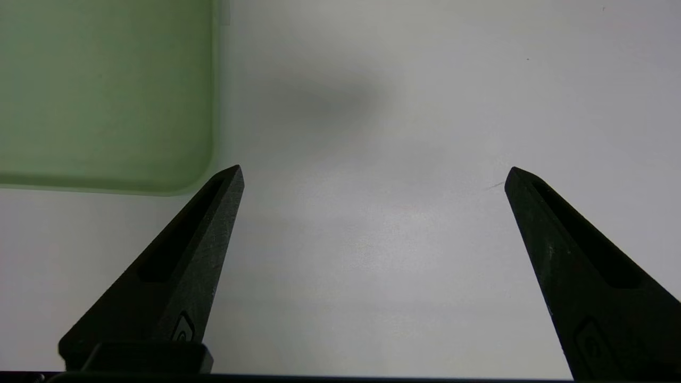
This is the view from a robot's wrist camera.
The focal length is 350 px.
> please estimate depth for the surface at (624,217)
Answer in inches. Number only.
10.3
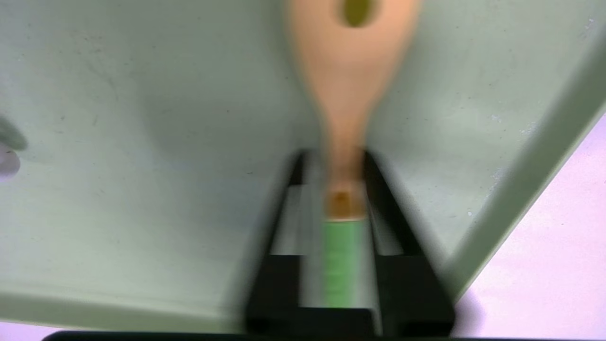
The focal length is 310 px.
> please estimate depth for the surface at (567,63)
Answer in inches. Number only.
4.0
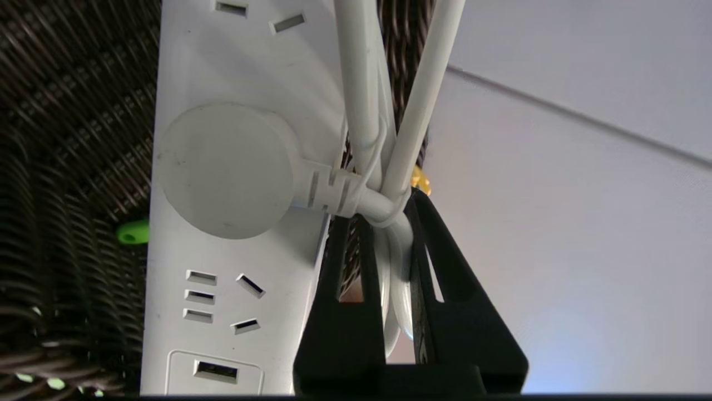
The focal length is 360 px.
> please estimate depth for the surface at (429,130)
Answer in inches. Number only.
8.6
